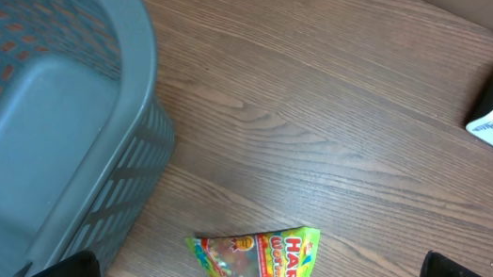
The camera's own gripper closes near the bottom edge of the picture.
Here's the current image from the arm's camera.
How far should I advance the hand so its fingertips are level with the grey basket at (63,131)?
335 millimeters
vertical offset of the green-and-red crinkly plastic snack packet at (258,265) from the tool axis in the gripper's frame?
216 millimeters down
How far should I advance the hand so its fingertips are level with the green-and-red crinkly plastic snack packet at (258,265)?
220 millimeters
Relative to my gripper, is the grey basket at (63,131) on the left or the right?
left
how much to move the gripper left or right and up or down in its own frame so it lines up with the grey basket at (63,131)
277 millimeters left, 79 millimeters down
